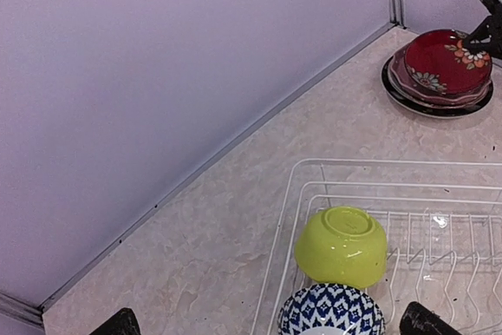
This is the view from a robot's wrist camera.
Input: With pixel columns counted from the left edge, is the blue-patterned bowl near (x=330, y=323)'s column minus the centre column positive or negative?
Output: positive
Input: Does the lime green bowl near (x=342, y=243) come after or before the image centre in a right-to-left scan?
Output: before
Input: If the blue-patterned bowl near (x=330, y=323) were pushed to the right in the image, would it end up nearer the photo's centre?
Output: no
